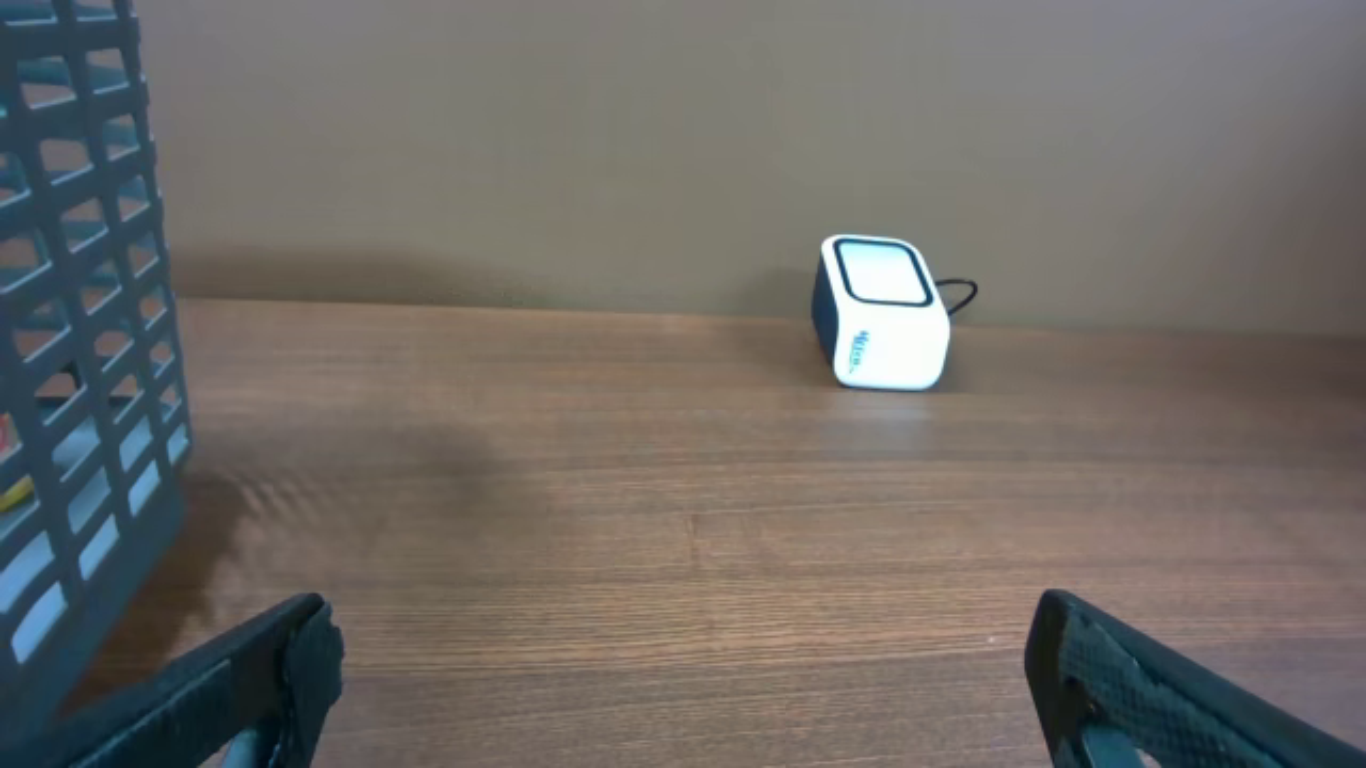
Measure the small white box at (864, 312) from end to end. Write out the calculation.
Actual size ≈ 10.6 cm
Edges: (812, 312), (946, 312)
Size in the image = 946 - 812 = 134 px
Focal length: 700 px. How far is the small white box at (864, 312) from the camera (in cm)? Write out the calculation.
Depth = focal length * actual size / size in the image = 700 * 10.6 / 134 = 55.4 cm
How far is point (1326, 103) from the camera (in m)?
0.630
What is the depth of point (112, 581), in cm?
27.3
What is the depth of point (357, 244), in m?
0.590
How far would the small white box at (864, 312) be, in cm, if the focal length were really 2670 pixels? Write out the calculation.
Depth = focal length * actual size / size in the image = 2670 * 10.6 / 134 = 211.2 cm
